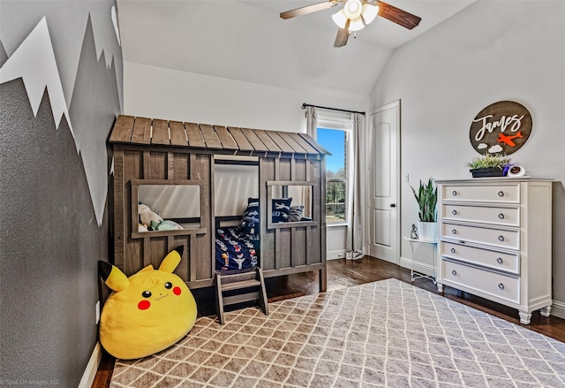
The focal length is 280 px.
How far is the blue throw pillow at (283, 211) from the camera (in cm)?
357.0
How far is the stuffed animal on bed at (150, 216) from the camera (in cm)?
295.5
